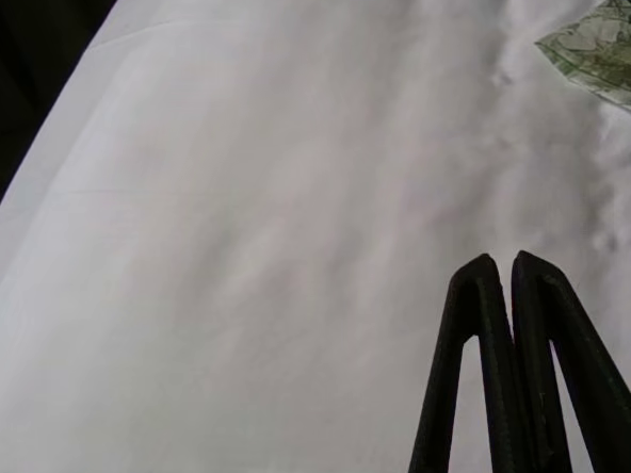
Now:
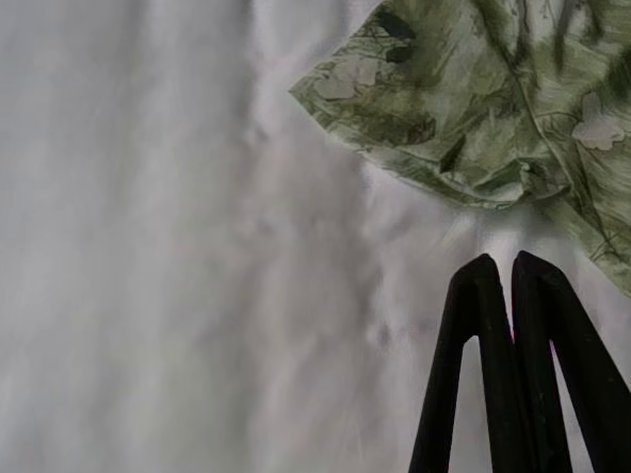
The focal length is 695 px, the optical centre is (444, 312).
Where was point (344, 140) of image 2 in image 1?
[583, 83]
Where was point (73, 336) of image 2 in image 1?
[324, 207]
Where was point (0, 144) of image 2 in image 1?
[292, 72]
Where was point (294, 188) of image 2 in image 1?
[532, 115]
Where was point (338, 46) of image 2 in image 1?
[583, 15]
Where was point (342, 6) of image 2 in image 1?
out of view
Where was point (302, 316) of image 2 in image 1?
[529, 214]
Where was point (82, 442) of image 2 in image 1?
[318, 288]
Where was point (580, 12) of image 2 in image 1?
out of view
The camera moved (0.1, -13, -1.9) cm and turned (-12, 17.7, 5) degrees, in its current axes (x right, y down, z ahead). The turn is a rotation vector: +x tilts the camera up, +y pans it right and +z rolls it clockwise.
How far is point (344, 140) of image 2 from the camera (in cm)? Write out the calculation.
Same point in image 1: (583, 83)
Lens distortion: small
Without the rotation = (583, 83) rotated by (12, -17.7, -5) degrees = (339, -93)
Shift in y = -93 - 140 = -233 px
Pixels from centre = -93 - 312 = -405 px
Depth = (focal length · move down - pixels from centre · move ahead) / shift = (695 · (-13) - (-405) · (-1.9)) / (-233) = (-9035 - 769.5) / (-233) = -9804.5 / (-233) = 42.1 cm
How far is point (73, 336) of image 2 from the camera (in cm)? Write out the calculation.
Same point in image 1: (324, 207)
Lens distortion: small
Without the rotation = (324, 207) rotated by (12, -17.7, -5) degrees = (49, 51)
Shift in y = 51 - 336 = -285 px
Pixels from centre = 51 - 312 = -261 px
Depth = (focal length · move down - pixels from centre · move ahead) / shift = (695 · (-13) - (-261) · (-1.9)) / (-285) = (-9035 - 495.9) / (-285) = -9530.9 / (-285) = 33.4 cm
